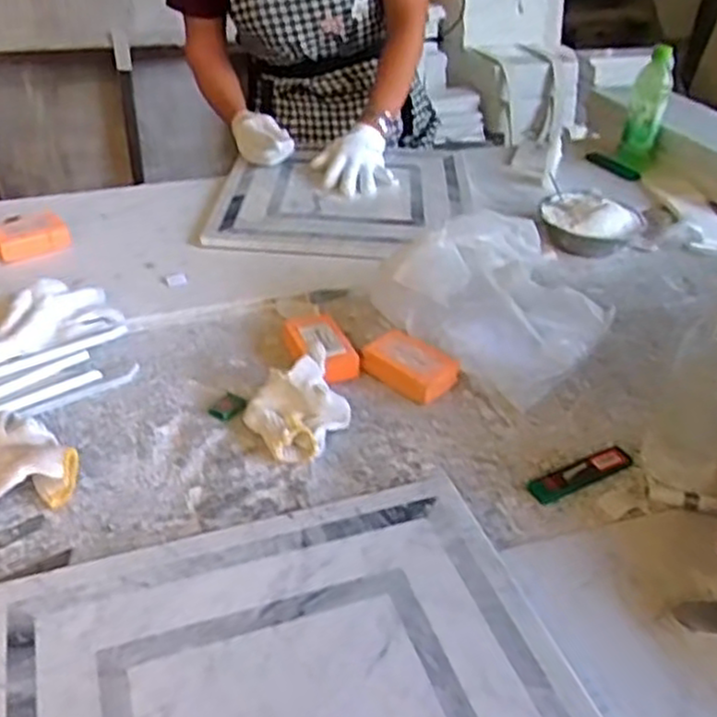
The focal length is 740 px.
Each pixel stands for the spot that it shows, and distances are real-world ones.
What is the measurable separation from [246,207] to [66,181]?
1.108 metres

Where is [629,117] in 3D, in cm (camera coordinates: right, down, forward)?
(44.1, -39.3, 121.3)

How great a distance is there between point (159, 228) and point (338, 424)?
47.3 centimetres

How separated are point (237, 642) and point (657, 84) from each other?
1.049m

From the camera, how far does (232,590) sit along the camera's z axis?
0.567 metres

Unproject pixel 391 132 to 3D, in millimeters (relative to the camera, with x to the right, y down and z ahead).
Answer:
(59, -403, 1303)

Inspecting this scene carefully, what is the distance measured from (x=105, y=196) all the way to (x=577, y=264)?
709 millimetres

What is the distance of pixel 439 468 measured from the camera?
27.89 inches

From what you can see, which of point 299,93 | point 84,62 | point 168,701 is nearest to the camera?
point 168,701

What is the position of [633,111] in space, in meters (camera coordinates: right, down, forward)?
(0.444, -0.401, 1.206)

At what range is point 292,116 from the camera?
1.327 m

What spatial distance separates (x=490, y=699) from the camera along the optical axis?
0.512m

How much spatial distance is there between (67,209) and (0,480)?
1.791ft

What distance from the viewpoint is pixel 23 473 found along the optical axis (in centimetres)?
62.8

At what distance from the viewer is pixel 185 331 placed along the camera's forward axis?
87.6 cm

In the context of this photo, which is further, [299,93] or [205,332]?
[299,93]

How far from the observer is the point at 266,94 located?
1.336 metres

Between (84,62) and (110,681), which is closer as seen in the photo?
(110,681)

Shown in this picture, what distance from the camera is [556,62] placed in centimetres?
218.3

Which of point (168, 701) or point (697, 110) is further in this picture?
point (697, 110)

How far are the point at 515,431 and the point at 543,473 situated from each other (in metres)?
0.061

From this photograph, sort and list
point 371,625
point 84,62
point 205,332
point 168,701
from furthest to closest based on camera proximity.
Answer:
point 84,62, point 205,332, point 371,625, point 168,701

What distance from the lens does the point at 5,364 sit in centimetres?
76.3
